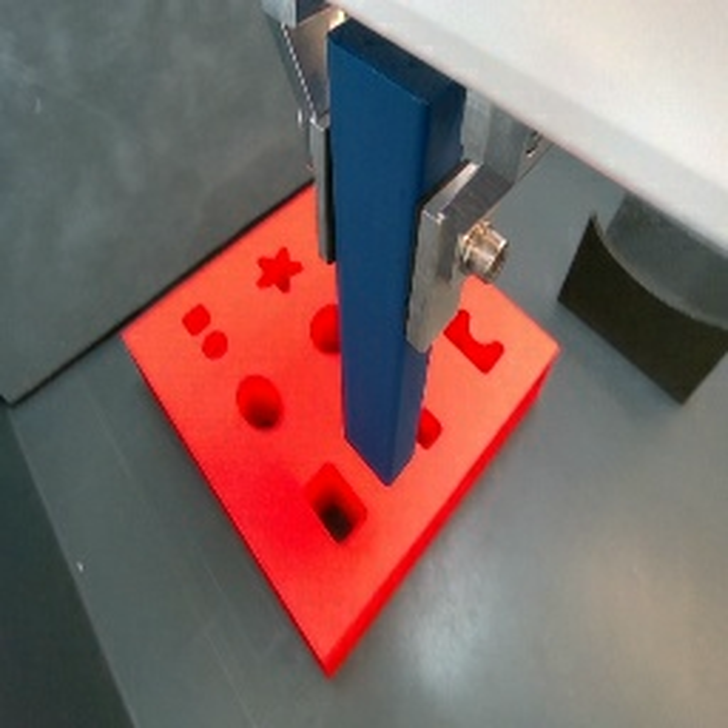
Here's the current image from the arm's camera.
Q1. Next, the distance between the spot at (x=681, y=425) and the spot at (x=564, y=157). Use millimeters. No need to be exact. Answer in a sentence.
A1. Between the spot at (x=681, y=425) and the spot at (x=564, y=157), the distance is 261 millimetres.

Q2. Based on this photo, what's the distance between the spot at (x=706, y=362) and the spot at (x=154, y=627) (millimeters)? No need to be exact. Answer in a sentence.
A2. The real-world distance between the spot at (x=706, y=362) and the spot at (x=154, y=627) is approximately 414 millimetres.

Q3. I'm wondering how far the spot at (x=109, y=408) is from the spot at (x=177, y=35). Use millimeters. No need to be exact. Answer in a sentence.
A3. The straight-line distance between the spot at (x=177, y=35) and the spot at (x=109, y=408) is 256 millimetres.

Q4. How far does the camera sit from the spot at (x=109, y=408) (millimeters)? No need to be exact. Answer in a sentence.
A4. The camera's distance to the spot at (x=109, y=408) comes out to 358 millimetres.

Q5. What is the distance between the camera and the spot at (x=706, y=362) (millimeters)? No need to be exact. Answer in a sentence.
A5. The camera is separated from the spot at (x=706, y=362) by 328 millimetres.

Q6. the spot at (x=177, y=35) vs the spot at (x=169, y=516), which is further away
Answer in a sentence.
A6. Out of the spot at (x=177, y=35) and the spot at (x=169, y=516), the one further from the camera is the spot at (x=177, y=35).

Q7. Let me know the depth of the spot at (x=681, y=425). Use millimeters. No need to be exact. Answer in a sentence.
A7. Seen from the camera, the spot at (x=681, y=425) lies at a depth of 350 millimetres.

Q8. Is it the case that the spot at (x=154, y=627) is closer to the camera than the spot at (x=564, y=157)? (Y/N)
A8. Y

